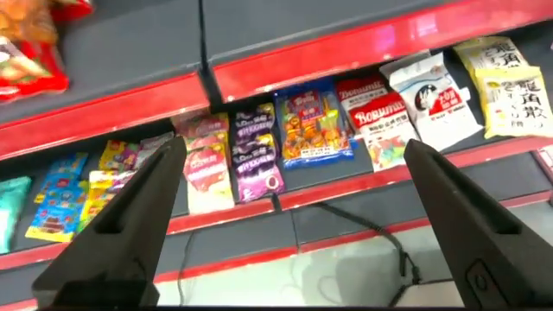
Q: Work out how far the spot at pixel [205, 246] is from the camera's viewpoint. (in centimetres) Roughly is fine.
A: 102 cm
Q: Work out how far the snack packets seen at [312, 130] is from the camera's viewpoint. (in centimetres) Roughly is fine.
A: 67 cm
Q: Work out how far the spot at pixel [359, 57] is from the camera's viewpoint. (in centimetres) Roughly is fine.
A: 30 cm
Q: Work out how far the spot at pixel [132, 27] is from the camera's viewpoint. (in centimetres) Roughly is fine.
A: 36 cm
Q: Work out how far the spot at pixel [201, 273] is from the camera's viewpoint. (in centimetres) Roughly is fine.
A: 102 cm
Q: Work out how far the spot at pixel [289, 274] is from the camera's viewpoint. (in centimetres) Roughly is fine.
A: 102 cm
